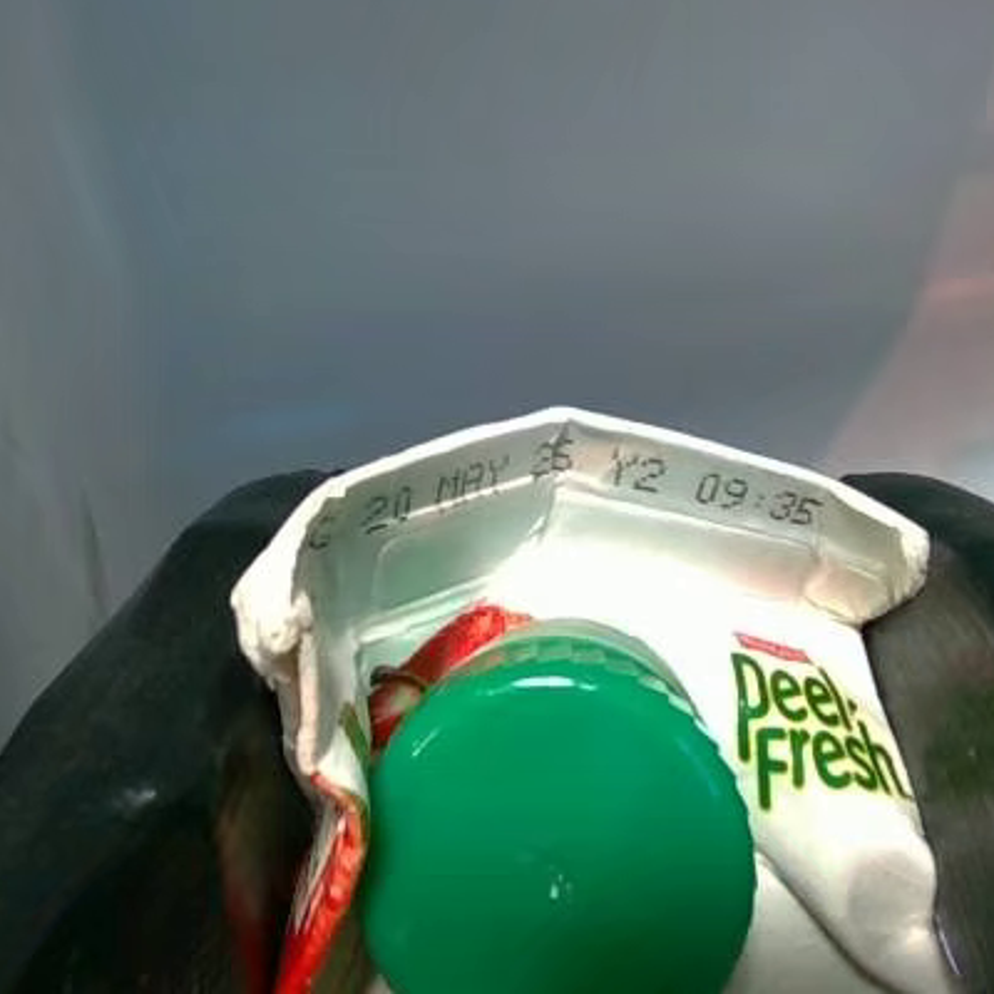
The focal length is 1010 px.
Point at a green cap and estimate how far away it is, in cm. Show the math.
Location: (560, 826)
Opposite edges: (371, 813), (746, 813)
Size in the image = 746 − 371 = 375 px
Real size ≈ 2.4 cm
Depth = focal length × real size / size in the image = 1010 × 2.4 / 375 = 6.5 cm
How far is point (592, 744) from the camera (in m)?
0.065
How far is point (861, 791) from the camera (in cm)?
7.4
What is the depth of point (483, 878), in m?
0.064
